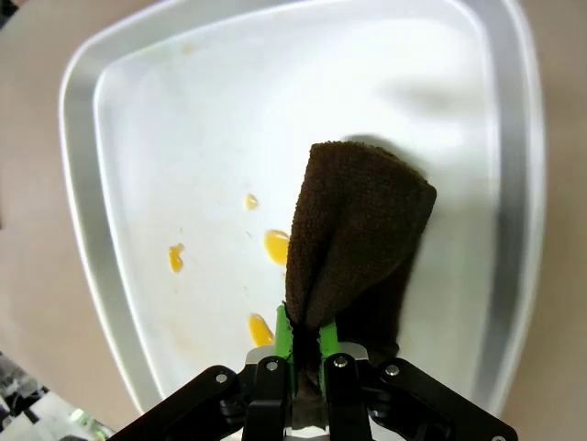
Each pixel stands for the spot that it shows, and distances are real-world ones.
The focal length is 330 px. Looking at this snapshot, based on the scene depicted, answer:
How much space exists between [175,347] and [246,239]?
0.422ft

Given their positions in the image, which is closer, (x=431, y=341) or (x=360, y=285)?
(x=360, y=285)

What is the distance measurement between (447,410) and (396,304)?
0.363ft

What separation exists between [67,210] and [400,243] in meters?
0.29

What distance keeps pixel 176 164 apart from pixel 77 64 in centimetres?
11.5

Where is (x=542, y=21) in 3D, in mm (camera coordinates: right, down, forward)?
(126, -103, 111)

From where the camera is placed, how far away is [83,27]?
206mm

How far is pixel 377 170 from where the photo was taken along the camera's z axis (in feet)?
0.39

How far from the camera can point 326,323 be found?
12.2 cm

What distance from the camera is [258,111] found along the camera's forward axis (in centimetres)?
17.7

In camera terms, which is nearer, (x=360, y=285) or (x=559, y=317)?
(x=360, y=285)

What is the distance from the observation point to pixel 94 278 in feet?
0.77

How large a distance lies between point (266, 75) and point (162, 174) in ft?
0.32

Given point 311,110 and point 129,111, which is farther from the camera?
point 129,111

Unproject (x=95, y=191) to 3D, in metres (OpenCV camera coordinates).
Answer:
(-0.154, -0.027, 0.228)

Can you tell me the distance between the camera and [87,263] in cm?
23.0

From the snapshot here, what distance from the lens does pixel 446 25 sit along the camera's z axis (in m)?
0.13

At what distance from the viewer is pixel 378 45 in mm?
146

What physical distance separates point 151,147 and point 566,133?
9.76 inches

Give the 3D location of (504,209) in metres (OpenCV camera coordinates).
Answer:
(0.107, -0.008, 0.145)

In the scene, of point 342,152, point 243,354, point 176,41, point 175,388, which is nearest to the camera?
point 342,152

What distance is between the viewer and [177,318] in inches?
9.63

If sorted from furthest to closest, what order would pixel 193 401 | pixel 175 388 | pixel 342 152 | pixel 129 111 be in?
pixel 175 388 > pixel 129 111 > pixel 342 152 > pixel 193 401
